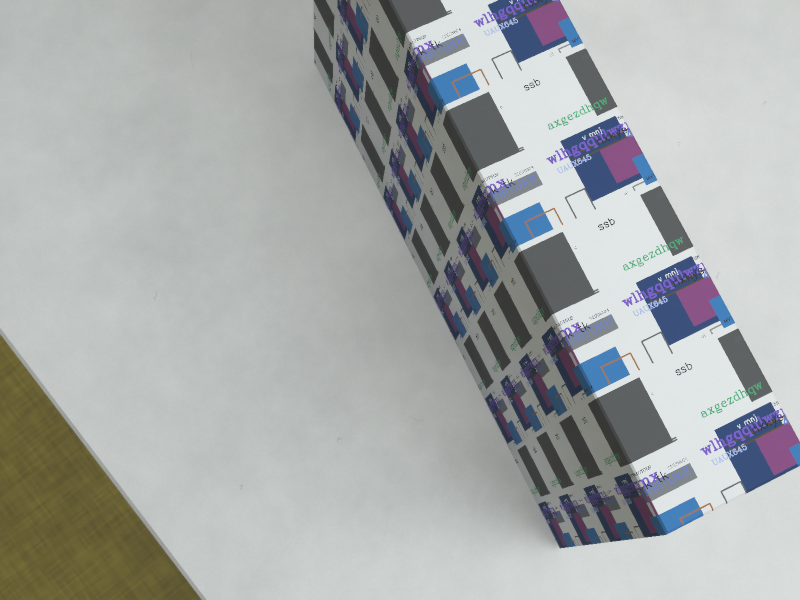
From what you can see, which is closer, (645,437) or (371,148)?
(645,437)

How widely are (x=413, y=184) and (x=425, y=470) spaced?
15.3 cm

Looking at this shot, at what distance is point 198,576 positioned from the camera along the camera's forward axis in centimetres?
64.7

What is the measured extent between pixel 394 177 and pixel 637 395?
21.2 cm

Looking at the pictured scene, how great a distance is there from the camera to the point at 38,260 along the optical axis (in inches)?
26.57

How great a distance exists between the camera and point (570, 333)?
467 mm

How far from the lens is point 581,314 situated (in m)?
0.469

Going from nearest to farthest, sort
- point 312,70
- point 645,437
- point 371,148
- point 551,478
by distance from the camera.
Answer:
point 645,437 < point 551,478 < point 371,148 < point 312,70

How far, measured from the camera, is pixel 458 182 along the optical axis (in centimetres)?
51.4

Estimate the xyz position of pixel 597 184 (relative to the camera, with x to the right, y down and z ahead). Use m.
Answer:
(0.071, -0.042, 0.479)

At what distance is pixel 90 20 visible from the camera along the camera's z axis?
703 millimetres

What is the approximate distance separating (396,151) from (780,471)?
0.232 meters

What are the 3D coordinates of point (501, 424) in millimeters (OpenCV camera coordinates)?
(50, 62, 658)

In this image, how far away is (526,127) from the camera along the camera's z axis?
48.2 centimetres

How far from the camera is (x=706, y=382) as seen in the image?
1.531 ft

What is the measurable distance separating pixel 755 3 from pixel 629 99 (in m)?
0.092

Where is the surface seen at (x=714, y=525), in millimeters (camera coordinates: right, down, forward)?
(158, 114, 667)

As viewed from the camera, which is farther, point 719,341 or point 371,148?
point 371,148

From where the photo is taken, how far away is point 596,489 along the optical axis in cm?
52.5

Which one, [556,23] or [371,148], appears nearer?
[556,23]

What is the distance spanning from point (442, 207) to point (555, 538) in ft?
0.635

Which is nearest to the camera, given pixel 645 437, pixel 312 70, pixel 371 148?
pixel 645 437

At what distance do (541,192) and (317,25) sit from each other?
216 mm
